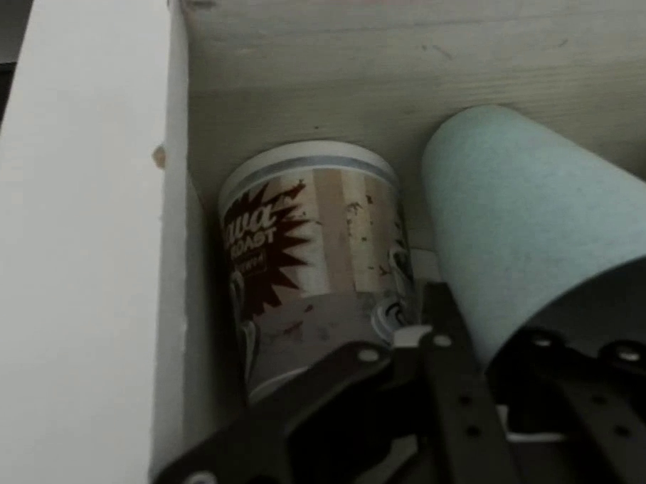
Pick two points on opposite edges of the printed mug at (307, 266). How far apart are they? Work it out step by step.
Actual span ≈ 7.8 cm
Edges: (228, 280), (407, 250)
Apparent span = √((407 - 228)² + (280 - 250)²) = 181 px
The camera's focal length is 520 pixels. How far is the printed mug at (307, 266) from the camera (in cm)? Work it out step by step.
Depth = focal length · actual span / apparent span = 520 · 7.8 / 181 = 22.4 cm
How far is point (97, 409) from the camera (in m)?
0.096
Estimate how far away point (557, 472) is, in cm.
8.8
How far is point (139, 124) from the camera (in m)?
0.131
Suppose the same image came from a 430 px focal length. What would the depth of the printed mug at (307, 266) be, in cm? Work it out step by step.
Depth = focal length · actual span / apparent span = 430 · 7.8 / 181 = 18.5 cm
